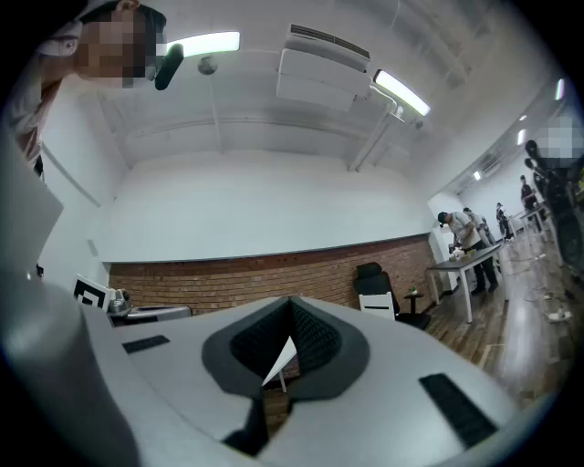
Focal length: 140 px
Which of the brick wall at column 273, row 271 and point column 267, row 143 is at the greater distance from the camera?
Point column 267, row 143.

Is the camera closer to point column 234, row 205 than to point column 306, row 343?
No.

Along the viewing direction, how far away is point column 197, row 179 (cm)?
152cm.

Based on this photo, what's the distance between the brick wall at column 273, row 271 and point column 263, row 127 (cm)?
189cm.

